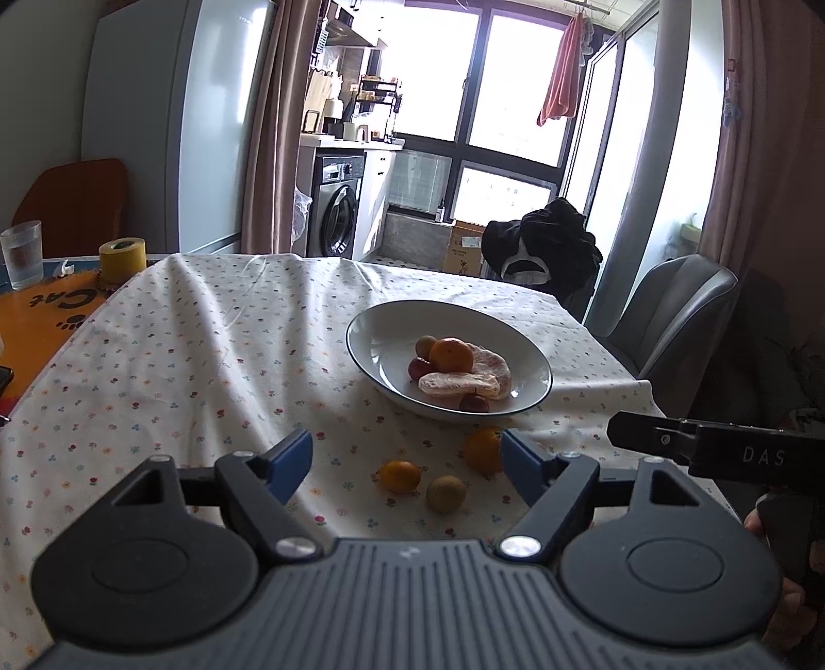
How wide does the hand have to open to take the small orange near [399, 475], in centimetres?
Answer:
Somewhere near 3 cm.
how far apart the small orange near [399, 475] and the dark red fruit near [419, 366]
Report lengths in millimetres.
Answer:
Best guess: 129 mm.
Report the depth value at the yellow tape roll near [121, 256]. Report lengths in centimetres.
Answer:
The camera is 44 cm from the yellow tape roll near [121, 256].
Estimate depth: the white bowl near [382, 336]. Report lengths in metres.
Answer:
Estimated at 0.41 m.
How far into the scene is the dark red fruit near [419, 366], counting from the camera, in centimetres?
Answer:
It's roughly 36 cm from the lens.
